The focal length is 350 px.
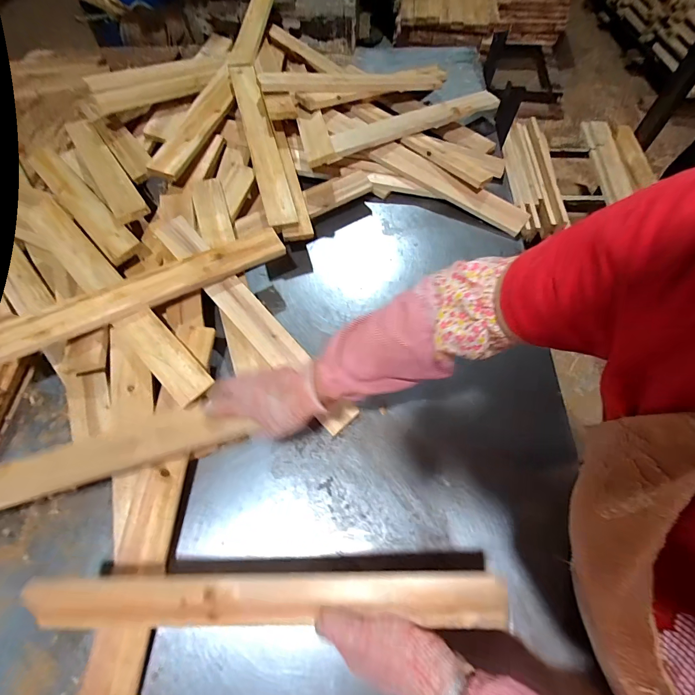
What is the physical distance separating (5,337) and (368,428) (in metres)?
0.548

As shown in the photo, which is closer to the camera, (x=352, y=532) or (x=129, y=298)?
(x=352, y=532)

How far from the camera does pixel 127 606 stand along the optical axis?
36.4 cm

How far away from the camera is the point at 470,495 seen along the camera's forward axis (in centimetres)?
52.1

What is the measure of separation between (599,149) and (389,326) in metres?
1.262

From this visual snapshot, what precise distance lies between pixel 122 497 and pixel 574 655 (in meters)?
0.620

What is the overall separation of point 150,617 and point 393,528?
30.6cm

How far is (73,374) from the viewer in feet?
1.779

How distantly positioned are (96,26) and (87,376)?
7.119 ft

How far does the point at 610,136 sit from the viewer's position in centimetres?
112.3

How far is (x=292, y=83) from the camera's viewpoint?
0.782 metres

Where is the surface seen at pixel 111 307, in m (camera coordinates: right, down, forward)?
(-0.371, -0.063, 0.544)

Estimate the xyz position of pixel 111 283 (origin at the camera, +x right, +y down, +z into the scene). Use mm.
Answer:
(-395, -107, 578)

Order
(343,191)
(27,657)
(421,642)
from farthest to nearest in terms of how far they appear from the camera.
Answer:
(343,191) → (27,657) → (421,642)

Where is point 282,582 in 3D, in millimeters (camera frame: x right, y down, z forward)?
(-67, 240, 354)

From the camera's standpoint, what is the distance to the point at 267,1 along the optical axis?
1.010 meters

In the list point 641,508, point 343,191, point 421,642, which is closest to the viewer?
point 641,508

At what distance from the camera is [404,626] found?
340 mm

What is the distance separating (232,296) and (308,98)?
52.2 centimetres

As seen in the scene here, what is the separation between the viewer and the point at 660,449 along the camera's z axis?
19.4cm

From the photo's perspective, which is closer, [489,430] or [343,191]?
[489,430]

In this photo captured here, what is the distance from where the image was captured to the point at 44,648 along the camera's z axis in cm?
43.6

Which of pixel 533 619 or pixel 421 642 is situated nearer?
pixel 421 642
